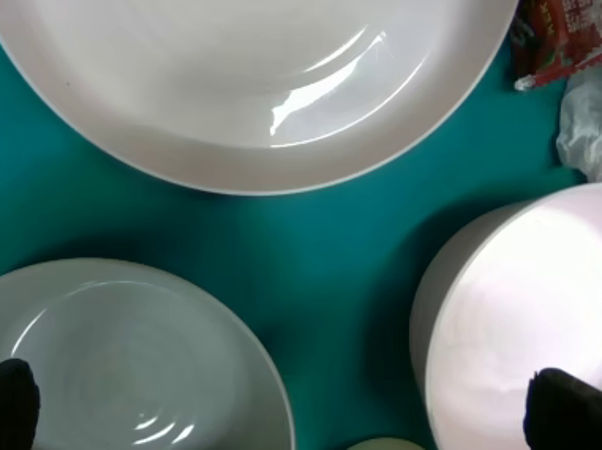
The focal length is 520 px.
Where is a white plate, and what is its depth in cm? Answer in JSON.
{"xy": [253, 51], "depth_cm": 18.7}
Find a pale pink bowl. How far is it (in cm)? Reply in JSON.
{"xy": [590, 283], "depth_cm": 20.9}
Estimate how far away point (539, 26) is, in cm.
17.6
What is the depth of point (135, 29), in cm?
18.1
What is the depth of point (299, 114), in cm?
19.0
